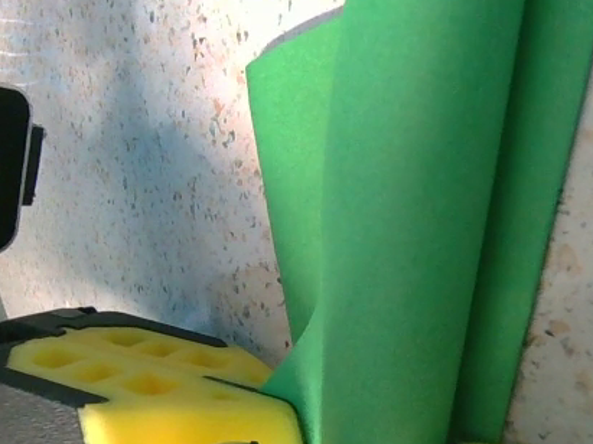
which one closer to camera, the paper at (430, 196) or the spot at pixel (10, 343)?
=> paper at (430, 196)
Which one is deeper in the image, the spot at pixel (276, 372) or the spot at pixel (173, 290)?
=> spot at pixel (173, 290)
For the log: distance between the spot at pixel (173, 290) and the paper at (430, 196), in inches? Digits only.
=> 5.2
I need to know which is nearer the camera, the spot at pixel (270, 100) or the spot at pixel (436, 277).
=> spot at pixel (436, 277)
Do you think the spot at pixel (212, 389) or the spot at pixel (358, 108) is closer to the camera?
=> spot at pixel (358, 108)
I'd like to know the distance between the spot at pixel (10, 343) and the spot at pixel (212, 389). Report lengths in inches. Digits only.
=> 2.1
